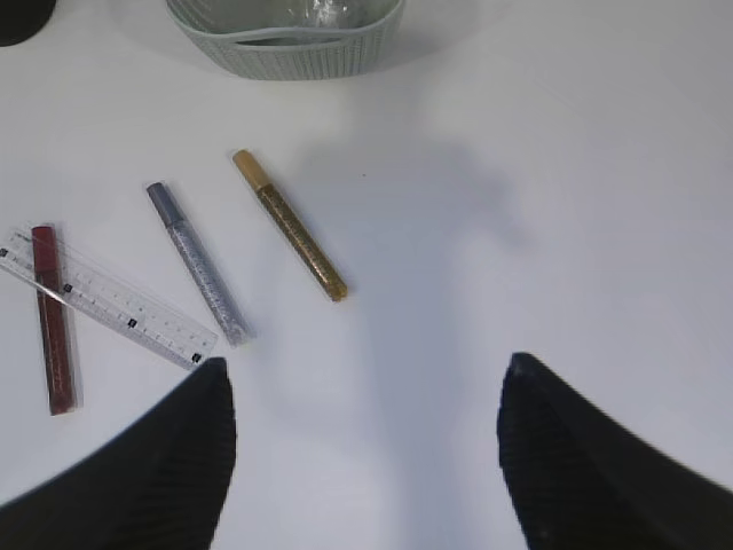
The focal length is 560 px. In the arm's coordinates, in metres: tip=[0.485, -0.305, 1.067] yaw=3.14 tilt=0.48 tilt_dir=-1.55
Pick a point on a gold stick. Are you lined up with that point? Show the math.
Gold stick: pixel (324, 272)
Where the gripper would land: (359, 309)
Error right in the image ~ -0.024 m
Error up in the image ~ 0.027 m
Image right, in the arm's axes = (cos(yaw), sin(yaw)) = (cos(3.14), sin(3.14)) = (-1.000, 0.002)
Image up, in the arm's axes = (-sin(yaw), cos(yaw)) = (-0.002, -1.000)
Move = error right * image right + error up * image up = -0.024 * (-1.000, 0.002) + 0.027 * (-0.002, -1.000) = (0.024, -0.027) m
Goal = tip + move = (0.485, -0.305) + (0.024, -0.027) = (0.509, -0.332) m
Length of the move = sqrt(0.024**2 + (-0.027)**2) = 0.036 m
Lined up (within 0.02 m)? 0.036 >= 0.02, so no
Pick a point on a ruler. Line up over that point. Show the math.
Ruler: pixel (135, 315)
Where the gripper would land: (359, 309)
Error right in the image ~ -0.157 m
Error up in the image ~ -0.003 m
Image right, in the arm's axes = (cos(yaw), sin(yaw)) = (cos(3.14), sin(3.14)) = (-1.000, 0.002)
Image up, in the arm's axes = (-sin(yaw), cos(yaw)) = (-0.002, -1.000)
Move = error right * image right + error up * image up = -0.157 * (-1.000, 0.002) + (-0.003) * (-0.002, -1.000) = (0.157, 0.003) m
Goal = tip + move = (0.485, -0.305) + (0.157, 0.003) = (0.642, -0.302) m
Length of the move = sqrt(0.157**2 + 0.003**2) = 0.157 m
Lined up already (within 0.02 m)? 0.157 >= 0.02, so no
